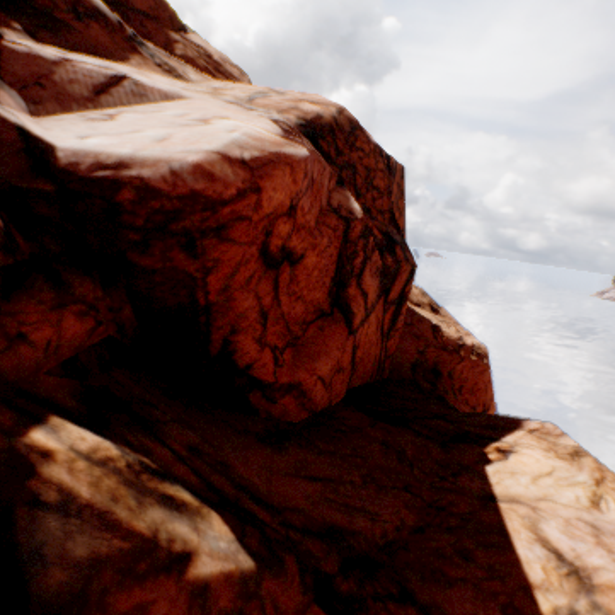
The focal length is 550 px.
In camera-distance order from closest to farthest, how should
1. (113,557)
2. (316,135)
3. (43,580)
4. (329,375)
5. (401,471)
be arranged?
1. (43,580)
2. (113,557)
3. (401,471)
4. (329,375)
5. (316,135)

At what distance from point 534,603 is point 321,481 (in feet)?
12.6

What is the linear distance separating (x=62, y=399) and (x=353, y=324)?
7.57m

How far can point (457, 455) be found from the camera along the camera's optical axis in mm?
11750

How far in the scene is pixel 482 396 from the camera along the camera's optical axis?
22825 millimetres

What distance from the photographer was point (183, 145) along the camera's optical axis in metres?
9.52

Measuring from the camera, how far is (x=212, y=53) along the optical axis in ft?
97.5

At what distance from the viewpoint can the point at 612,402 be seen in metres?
75.6

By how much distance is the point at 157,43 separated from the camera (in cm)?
2589

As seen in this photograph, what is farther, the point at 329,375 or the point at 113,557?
the point at 329,375

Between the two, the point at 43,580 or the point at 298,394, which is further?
the point at 298,394

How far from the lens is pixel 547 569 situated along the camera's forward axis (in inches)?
339

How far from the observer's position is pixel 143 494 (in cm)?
652

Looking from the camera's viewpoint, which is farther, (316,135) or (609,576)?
(316,135)

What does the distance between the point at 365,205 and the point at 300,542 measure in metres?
10.3

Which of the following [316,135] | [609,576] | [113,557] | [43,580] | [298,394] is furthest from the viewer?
[316,135]

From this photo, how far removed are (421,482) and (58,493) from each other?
7.01 metres

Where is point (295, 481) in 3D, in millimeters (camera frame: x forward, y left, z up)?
(9238, 211, -3013)

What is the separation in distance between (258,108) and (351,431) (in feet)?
30.1

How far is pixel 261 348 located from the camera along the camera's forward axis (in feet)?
35.7

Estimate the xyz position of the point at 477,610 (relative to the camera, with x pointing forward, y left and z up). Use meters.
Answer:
(7.91, -2.56, -4.57)

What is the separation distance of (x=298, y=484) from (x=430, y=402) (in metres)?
8.11

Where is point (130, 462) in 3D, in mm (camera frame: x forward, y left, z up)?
(6992, 2313, -2029)
